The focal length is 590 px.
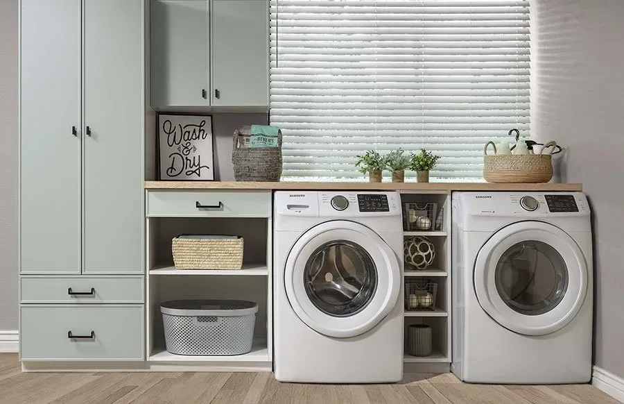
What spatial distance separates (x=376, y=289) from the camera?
271cm

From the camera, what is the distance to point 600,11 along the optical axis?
2701 millimetres

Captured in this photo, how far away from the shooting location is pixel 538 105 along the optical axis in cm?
342

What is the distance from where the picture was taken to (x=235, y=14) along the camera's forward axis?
304 centimetres

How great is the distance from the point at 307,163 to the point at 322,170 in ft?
0.32

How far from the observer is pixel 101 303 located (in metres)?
2.87

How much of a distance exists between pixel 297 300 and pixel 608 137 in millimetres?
1572

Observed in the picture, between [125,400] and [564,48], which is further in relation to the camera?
[564,48]

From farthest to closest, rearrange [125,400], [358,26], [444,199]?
[358,26], [444,199], [125,400]

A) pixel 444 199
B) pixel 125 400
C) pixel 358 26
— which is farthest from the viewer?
pixel 358 26

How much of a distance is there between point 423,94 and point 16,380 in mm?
2620

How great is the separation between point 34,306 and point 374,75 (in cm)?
221

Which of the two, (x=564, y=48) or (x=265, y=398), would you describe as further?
(x=564, y=48)

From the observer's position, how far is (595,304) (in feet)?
9.08

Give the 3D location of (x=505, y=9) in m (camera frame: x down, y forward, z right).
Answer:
(-1.15, 3.53, 1.15)

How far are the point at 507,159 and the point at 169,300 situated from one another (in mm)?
1962

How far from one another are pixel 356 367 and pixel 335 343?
0.50 ft

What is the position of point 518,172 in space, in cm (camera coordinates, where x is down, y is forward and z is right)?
(-15, 293, 102)

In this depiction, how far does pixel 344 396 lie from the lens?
8.30ft

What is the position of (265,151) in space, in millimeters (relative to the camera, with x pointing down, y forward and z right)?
(-256, 3016, -235)

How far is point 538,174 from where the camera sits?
293cm

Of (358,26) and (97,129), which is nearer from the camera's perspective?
(97,129)

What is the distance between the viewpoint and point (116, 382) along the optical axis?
2.71 meters
